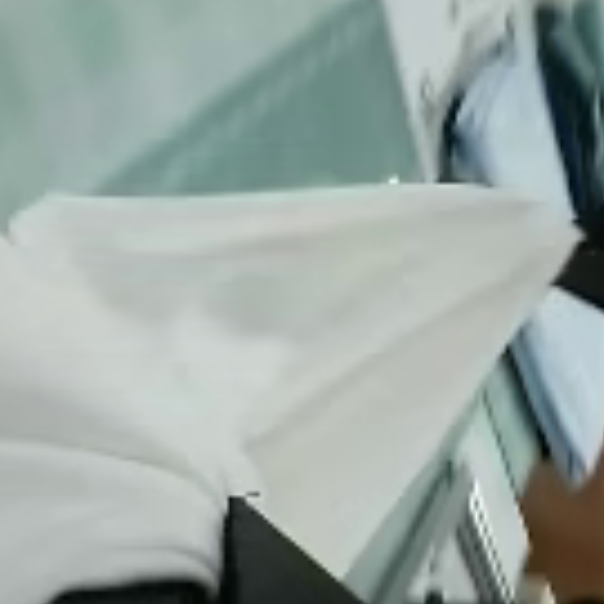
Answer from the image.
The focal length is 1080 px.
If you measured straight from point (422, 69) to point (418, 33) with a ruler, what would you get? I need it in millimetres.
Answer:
About 28 millimeters
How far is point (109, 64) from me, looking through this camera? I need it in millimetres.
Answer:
About 534 millimeters
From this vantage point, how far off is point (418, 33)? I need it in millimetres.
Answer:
About 872 millimeters
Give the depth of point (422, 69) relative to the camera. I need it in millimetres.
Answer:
About 872 millimeters
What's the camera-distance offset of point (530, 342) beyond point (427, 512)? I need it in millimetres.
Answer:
About 170 millimeters
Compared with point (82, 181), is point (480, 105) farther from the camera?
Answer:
Yes
